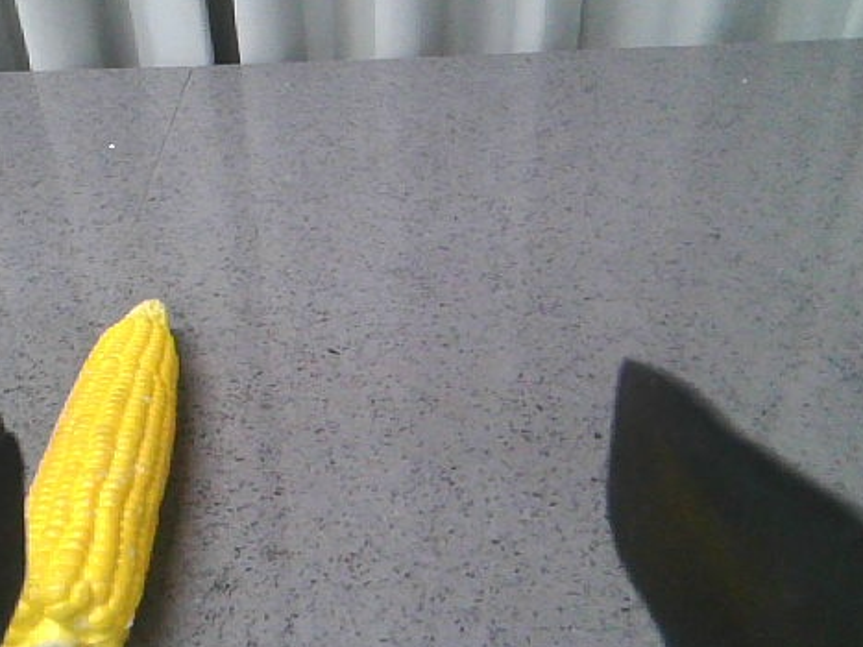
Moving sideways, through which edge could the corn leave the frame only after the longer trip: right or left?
Right
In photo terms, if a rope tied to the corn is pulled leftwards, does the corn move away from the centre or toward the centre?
Away from the centre
